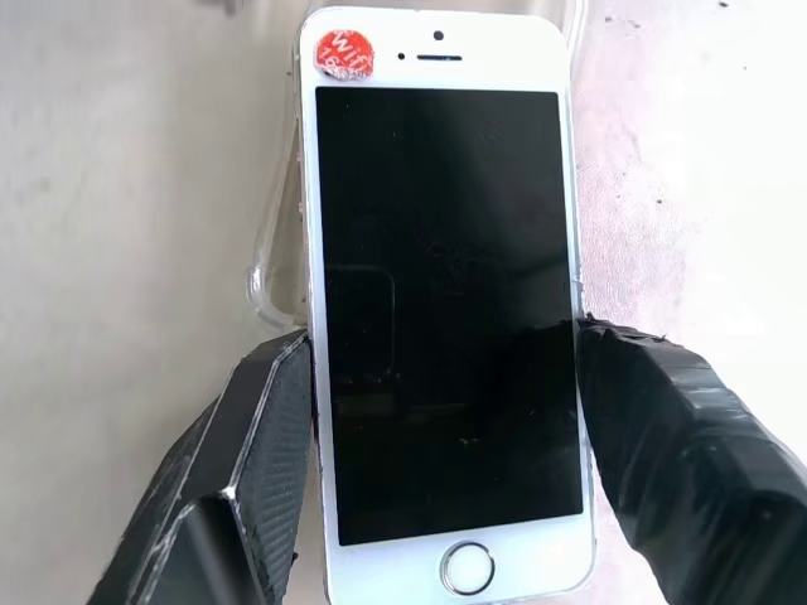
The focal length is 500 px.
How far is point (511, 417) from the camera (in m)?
0.10
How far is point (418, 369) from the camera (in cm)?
9.4
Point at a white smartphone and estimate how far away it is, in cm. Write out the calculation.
Pixel: (439, 252)
Edges: (308, 311), (578, 296)
Size in pixels = √((578 - 308)² + (311 - 296)²) = 270 px
True size ≈ 5.3 cm
Depth = focal length · true size / size in pixels = 500 · 5.3 / 270 = 9.8 cm
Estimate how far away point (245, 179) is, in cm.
10.4
